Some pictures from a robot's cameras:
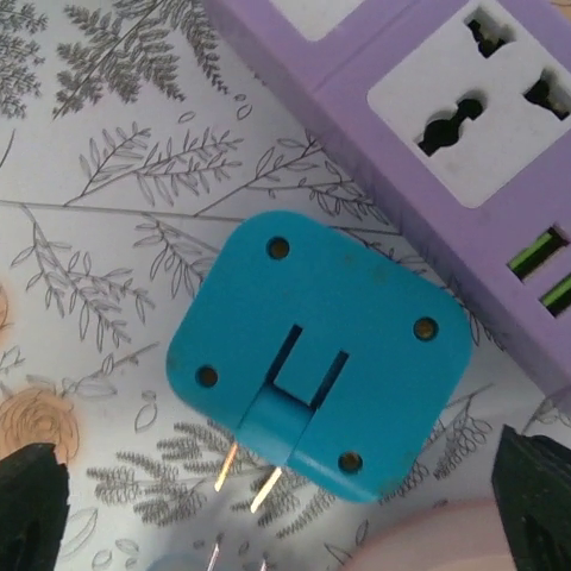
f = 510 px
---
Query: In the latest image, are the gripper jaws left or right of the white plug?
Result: left
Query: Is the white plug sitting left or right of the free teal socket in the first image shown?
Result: right
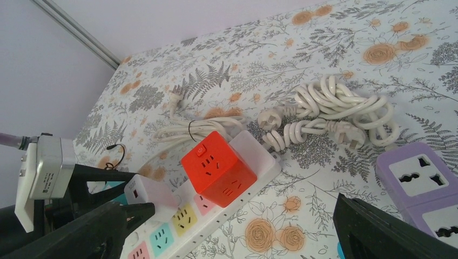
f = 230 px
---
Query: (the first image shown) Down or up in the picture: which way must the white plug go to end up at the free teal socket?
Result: down
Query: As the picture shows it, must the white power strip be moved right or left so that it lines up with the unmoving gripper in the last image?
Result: right
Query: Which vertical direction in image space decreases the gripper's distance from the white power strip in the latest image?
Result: down
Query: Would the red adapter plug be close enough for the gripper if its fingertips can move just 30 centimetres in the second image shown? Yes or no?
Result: yes
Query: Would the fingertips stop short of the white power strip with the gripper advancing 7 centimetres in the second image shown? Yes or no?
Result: yes
